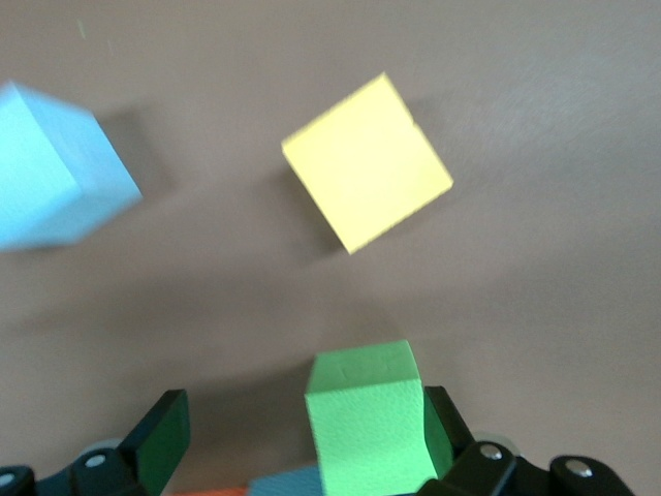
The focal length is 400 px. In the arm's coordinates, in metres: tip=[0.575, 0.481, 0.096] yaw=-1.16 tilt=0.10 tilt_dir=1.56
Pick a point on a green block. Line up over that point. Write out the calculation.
Green block: pixel (364, 397)
Where the gripper would land: (328, 329)
Gap right in the image: about 0.023 m
Gap up in the image: about -0.018 m
Image right, in the arm's axes = (cos(yaw), sin(yaw)) = (cos(-1.16), sin(-1.16)) = (0.399, -0.917)
Image up, in the arm's axes = (-sin(yaw), cos(yaw)) = (0.917, 0.399)
Move = gap right * image right + gap up * image up = 0.023 * (0.399, -0.917) + (-0.018) * (0.917, 0.399) = (-0.007, -0.028) m
New position = tip + move = (0.575, 0.481) + (-0.007, -0.028) = (0.568, 0.453) m
Length of the move = sqrt((-0.007)^2 + (-0.028)^2) = 0.029 m
Lined up to begin with (within 0.02 m)? 0.029 >= 0.02, so no
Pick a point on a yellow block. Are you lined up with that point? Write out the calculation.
Yellow block: pixel (366, 162)
Where the gripper would land: (328, 329)
Gap right in the image: about 0.025 m
Gap up in the image: about 0.098 m
Image right, in the arm's axes = (cos(yaw), sin(yaw)) = (cos(-1.16), sin(-1.16)) = (0.399, -0.917)
Image up, in the arm's axes = (-sin(yaw), cos(yaw)) = (0.917, 0.399)
Move = gap right * image right + gap up * image up = 0.025 * (0.399, -0.917) + 0.098 * (0.917, 0.399) = (0.100, 0.016) m
New position = tip + move = (0.575, 0.481) + (0.100, 0.016) = (0.675, 0.497) m
Length of the move = sqrt(0.100^2 + 0.016^2) = 0.101 m
Lined up (within 0.02 m)? 0.101 >= 0.02, so no
